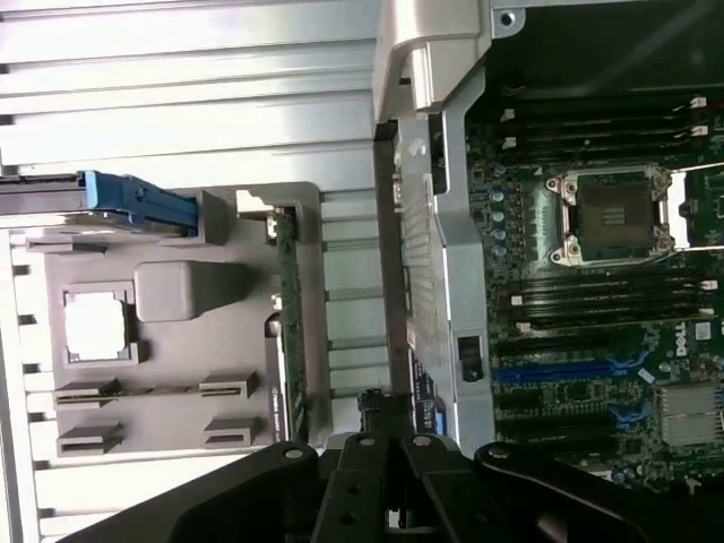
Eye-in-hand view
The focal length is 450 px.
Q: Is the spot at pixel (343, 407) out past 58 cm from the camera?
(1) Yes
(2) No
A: 2
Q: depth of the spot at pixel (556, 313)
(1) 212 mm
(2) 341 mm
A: 2
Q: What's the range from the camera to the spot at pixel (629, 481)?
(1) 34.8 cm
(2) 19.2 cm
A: 1
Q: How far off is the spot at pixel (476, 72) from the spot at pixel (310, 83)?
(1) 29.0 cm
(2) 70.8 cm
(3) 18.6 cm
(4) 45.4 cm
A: 3
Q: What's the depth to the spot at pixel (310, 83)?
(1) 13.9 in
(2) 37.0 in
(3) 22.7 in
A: 1
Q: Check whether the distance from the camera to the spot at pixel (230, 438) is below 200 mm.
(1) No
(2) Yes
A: 1
